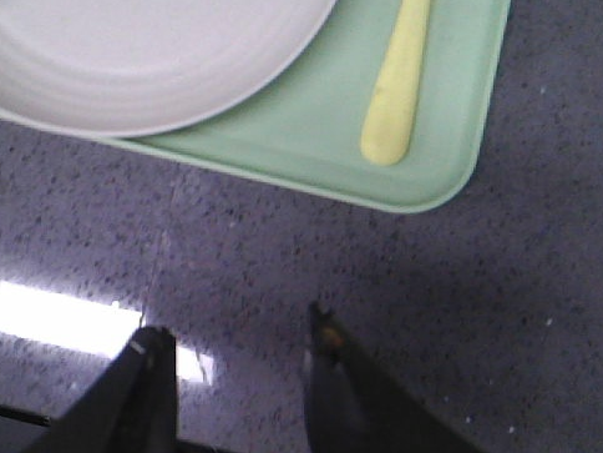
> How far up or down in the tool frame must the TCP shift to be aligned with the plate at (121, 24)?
Up 46 mm
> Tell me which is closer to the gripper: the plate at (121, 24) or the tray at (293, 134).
The tray
